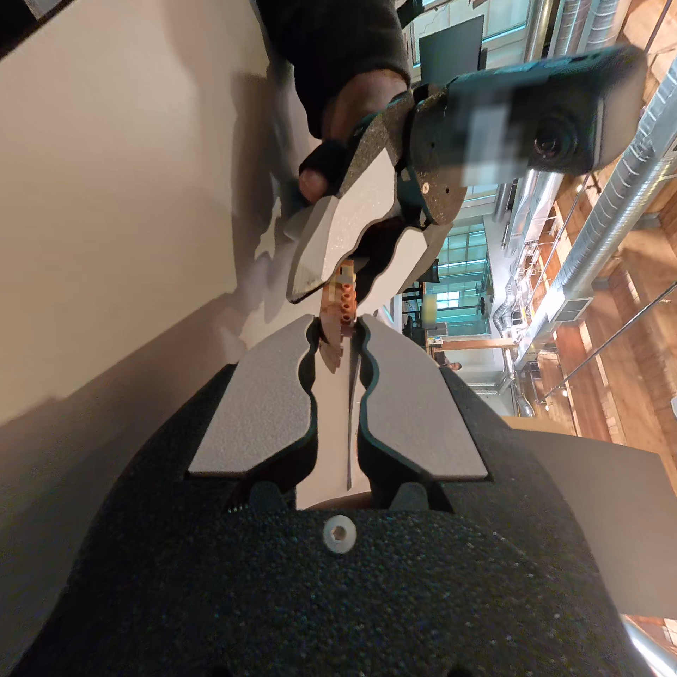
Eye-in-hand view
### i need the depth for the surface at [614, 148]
0.12 m

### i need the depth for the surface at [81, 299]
0.09 m

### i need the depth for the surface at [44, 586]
0.08 m

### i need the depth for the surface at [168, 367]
0.11 m

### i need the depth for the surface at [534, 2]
4.07 m

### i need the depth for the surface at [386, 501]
0.18 m

